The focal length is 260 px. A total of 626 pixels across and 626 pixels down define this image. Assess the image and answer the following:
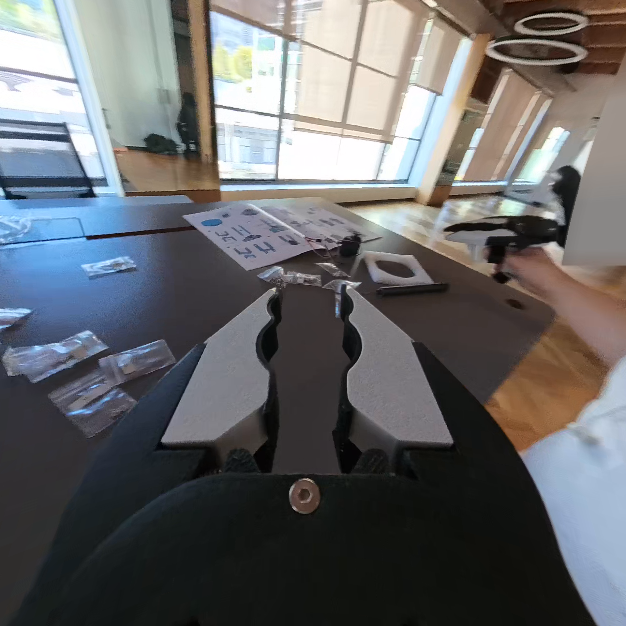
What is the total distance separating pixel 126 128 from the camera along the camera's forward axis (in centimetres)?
224.2

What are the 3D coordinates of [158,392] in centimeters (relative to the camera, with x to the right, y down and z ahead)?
(-4.5, 2.3, 7.6)

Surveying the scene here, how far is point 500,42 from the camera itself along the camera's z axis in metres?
2.417

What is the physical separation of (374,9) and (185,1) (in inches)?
112.51

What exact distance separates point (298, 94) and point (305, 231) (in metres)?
4.064

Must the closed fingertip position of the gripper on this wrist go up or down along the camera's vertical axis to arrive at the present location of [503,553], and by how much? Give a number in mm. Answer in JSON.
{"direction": "down", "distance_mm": 54}

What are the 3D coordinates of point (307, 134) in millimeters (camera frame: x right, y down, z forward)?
(-87, -2720, 3995)

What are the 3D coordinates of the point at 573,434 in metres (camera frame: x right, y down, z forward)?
(0.267, 0.125, 0.269)

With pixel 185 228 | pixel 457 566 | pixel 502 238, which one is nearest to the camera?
pixel 457 566

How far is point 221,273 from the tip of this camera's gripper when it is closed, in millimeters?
331

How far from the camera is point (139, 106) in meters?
2.212

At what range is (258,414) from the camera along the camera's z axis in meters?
0.070

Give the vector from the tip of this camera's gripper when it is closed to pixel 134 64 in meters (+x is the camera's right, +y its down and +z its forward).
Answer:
(-1.402, -1.936, 1.910)

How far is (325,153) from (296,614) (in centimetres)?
512.4

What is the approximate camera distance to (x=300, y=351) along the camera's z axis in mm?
325

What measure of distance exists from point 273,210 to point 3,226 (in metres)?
0.525

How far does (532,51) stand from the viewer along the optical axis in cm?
363.7

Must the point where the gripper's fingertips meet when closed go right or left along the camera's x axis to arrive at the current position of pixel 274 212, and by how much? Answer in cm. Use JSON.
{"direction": "left", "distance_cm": 10.4}

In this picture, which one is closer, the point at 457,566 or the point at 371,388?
the point at 457,566

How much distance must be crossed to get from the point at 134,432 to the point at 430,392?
79 millimetres

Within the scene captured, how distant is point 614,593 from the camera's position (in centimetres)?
16.9

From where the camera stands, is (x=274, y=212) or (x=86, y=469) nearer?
(x=86, y=469)

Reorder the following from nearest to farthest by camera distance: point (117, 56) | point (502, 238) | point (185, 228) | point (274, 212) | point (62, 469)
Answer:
point (62, 469) → point (502, 238) → point (185, 228) → point (274, 212) → point (117, 56)

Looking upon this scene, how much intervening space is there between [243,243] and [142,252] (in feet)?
0.585

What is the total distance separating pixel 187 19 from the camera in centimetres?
210.8

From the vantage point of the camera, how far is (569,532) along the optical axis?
175mm

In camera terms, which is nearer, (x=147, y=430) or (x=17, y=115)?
(x=147, y=430)
